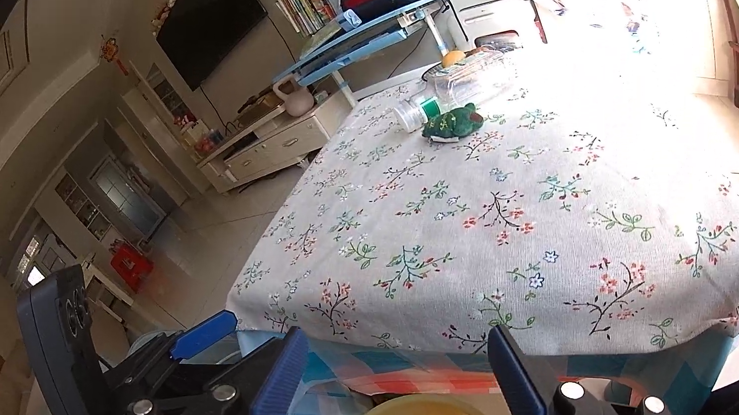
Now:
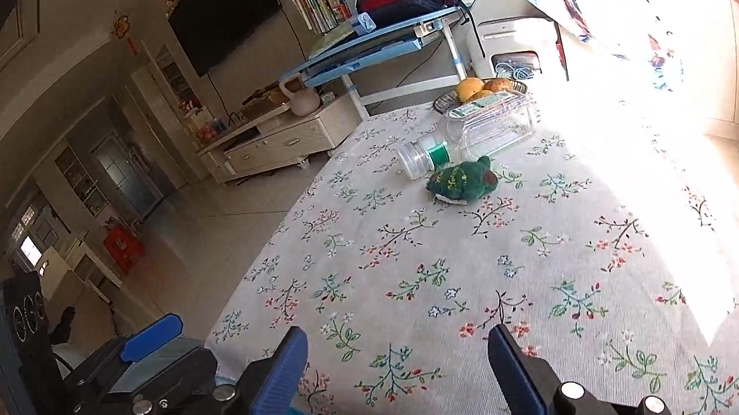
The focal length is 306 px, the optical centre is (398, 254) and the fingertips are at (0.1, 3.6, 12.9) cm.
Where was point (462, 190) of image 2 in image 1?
[453, 128]
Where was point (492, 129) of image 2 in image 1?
[475, 87]
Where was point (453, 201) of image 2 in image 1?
[446, 139]
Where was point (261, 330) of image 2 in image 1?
[283, 269]
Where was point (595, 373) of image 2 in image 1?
[588, 233]
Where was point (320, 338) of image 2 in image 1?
[339, 258]
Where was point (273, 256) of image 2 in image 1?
[288, 213]
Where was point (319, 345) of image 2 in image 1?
[338, 264]
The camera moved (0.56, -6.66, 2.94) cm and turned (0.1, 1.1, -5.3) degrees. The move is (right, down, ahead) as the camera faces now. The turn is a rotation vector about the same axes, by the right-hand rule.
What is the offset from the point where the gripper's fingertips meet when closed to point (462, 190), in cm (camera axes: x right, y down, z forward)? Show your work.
Same point in image 1: (453, 128)
Lens distortion: too large to triangulate
Depth ≈ 26.7 cm
Right of the camera ≈ 5.8 cm
Down from the camera ≈ -5.8 cm
From the fingertips = (right, down, depth) - fingertips = (5.8, -5.8, 26.7) - (0.1, 3.6, 12.9) = (5.7, -9.4, 13.8) cm
Between the fingers? no
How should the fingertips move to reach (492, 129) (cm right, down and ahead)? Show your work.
Same point in image 1: (475, 87)
Lens distortion: too large to triangulate
Depth ≈ 29.7 cm
Right of the camera ≈ 10.1 cm
Down from the camera ≈ -13.4 cm
From the fingertips = (right, down, depth) - fingertips = (10.1, -13.4, 29.7) - (0.1, 3.6, 12.9) = (10.0, -17.0, 16.8) cm
Between the fingers? no
